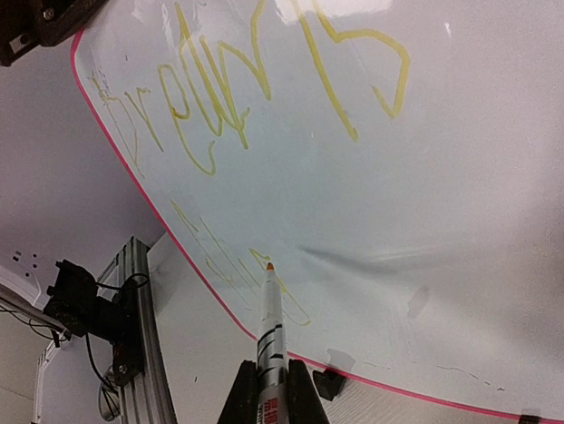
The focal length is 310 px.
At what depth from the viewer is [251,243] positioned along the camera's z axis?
0.174m

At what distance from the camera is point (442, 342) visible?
12.8 cm

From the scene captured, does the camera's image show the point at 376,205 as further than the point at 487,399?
No

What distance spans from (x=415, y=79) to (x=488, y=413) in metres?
0.205

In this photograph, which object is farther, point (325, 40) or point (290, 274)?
point (290, 274)

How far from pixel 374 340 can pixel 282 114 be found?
132mm

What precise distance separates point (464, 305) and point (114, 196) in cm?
58.1

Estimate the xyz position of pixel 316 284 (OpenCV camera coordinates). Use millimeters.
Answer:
(18, 38, 161)

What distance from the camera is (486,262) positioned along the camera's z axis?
0.090 meters

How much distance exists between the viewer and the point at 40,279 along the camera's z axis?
0.327 metres

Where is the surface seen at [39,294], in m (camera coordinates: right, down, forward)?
(-0.323, 0.110, 0.320)

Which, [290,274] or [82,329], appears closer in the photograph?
[290,274]

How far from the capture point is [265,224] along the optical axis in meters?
0.154

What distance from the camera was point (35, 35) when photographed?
0.406 ft

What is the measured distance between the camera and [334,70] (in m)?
0.084

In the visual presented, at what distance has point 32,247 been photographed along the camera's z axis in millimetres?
496

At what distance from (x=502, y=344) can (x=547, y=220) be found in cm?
7.0
